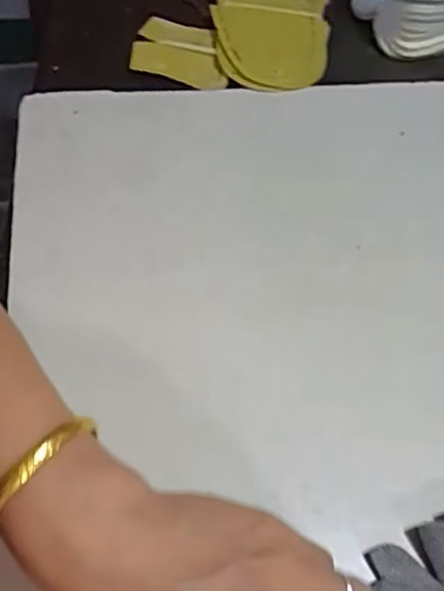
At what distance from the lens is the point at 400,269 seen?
1.302 ft

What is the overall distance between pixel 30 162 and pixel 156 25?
0.655 feet

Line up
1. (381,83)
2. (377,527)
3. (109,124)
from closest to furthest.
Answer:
(377,527), (109,124), (381,83)

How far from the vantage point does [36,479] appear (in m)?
0.19

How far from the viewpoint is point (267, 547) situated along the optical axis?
19.5cm

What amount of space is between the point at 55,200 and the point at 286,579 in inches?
11.90

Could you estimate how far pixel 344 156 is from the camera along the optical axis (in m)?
0.48

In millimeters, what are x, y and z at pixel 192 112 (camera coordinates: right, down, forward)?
(-28, -145, 494)

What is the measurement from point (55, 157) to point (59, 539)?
0.32 meters

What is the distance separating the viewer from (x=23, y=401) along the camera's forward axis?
21.8cm

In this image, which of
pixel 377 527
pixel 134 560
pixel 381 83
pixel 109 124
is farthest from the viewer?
pixel 381 83

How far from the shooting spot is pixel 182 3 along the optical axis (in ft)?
1.90

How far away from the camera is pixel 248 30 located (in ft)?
1.85

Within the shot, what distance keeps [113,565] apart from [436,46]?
0.55 m

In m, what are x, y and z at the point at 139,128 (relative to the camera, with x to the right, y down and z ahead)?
(-0.070, -0.130, 0.476)

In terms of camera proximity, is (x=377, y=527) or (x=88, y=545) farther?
(x=377, y=527)

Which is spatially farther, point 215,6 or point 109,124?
point 215,6

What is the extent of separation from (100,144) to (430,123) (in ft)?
0.85

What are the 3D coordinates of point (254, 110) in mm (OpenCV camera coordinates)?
(23, -148, 508)

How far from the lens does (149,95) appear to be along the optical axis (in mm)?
492

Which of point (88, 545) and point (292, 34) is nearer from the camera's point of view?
point (88, 545)

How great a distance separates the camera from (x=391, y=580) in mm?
265

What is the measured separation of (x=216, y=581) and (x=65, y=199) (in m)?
0.30
